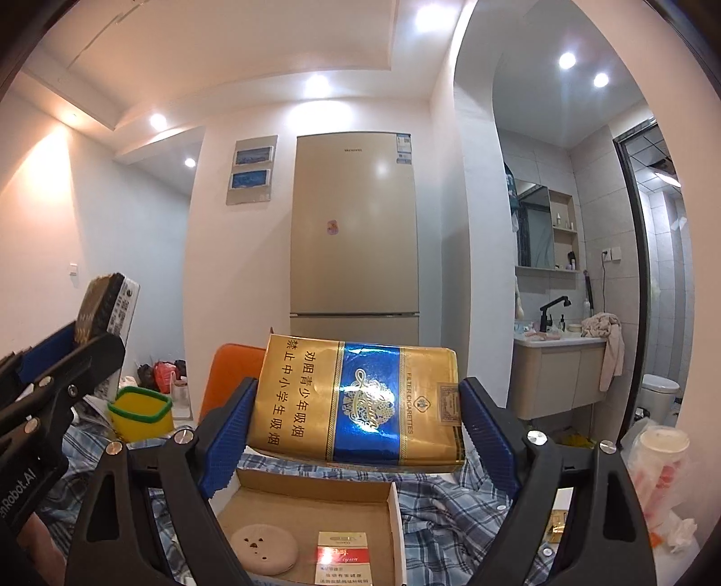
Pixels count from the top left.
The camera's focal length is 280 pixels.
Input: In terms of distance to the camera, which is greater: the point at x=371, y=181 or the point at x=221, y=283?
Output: point at x=221, y=283
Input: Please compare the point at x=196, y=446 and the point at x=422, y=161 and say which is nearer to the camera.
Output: point at x=196, y=446
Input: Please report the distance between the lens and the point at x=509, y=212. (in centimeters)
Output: 116.4
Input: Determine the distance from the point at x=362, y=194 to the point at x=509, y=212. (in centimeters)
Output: 72.9
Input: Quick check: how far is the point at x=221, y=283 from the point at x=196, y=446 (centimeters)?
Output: 177.4
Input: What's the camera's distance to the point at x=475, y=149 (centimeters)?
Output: 116.1
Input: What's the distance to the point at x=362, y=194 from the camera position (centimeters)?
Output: 110.1
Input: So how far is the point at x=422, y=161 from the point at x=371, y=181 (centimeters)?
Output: 75.1
